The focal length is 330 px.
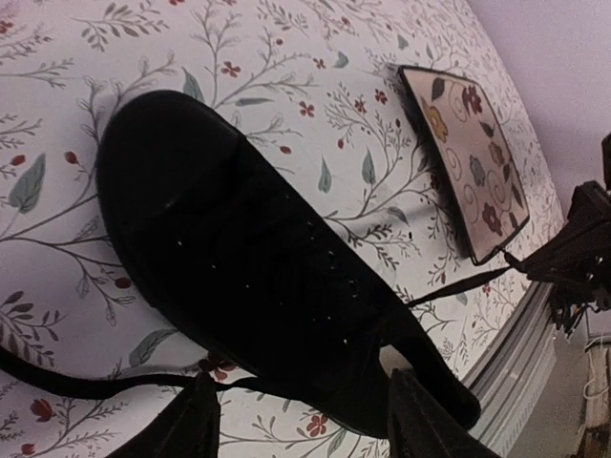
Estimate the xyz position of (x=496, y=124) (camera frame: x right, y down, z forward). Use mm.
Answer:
(277, -143, 393)

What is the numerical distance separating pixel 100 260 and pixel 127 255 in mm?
29

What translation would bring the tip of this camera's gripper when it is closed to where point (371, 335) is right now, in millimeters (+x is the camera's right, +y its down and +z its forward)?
(31, -2, 46)

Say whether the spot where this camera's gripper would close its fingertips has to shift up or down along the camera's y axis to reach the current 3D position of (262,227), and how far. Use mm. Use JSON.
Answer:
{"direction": "up", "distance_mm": 50}

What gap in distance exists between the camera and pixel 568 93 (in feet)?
1.67

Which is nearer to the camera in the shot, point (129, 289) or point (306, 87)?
point (129, 289)

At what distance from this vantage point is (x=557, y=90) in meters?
0.53

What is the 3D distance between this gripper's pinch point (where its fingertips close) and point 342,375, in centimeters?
5.7

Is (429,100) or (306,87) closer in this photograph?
(306,87)

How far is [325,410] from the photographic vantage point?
0.15 m

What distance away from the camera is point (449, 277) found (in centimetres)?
27.3

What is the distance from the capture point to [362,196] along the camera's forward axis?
0.775 ft

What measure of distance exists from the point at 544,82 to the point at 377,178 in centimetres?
63.8

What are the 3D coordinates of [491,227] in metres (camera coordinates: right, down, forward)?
(0.204, 0.003, 0.313)

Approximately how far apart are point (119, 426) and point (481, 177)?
1.296 feet

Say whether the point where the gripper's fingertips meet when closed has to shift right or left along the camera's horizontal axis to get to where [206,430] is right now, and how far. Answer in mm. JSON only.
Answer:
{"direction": "left", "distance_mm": 29}

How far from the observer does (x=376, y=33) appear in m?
0.31

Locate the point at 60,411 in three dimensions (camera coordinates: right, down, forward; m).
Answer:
(-0.116, 0.090, 0.108)

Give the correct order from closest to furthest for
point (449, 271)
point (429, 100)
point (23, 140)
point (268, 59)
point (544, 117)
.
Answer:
1. point (23, 140)
2. point (268, 59)
3. point (449, 271)
4. point (429, 100)
5. point (544, 117)

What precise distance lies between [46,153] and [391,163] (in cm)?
24.7

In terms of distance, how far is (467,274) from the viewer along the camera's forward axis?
29.2 cm

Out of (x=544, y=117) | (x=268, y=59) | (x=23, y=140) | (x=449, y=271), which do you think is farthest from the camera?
(x=544, y=117)

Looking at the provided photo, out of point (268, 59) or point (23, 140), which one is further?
point (268, 59)

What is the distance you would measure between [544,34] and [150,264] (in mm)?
846

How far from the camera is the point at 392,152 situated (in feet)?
0.88

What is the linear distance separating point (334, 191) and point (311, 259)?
3.54 inches

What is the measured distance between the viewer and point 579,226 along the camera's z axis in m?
0.19
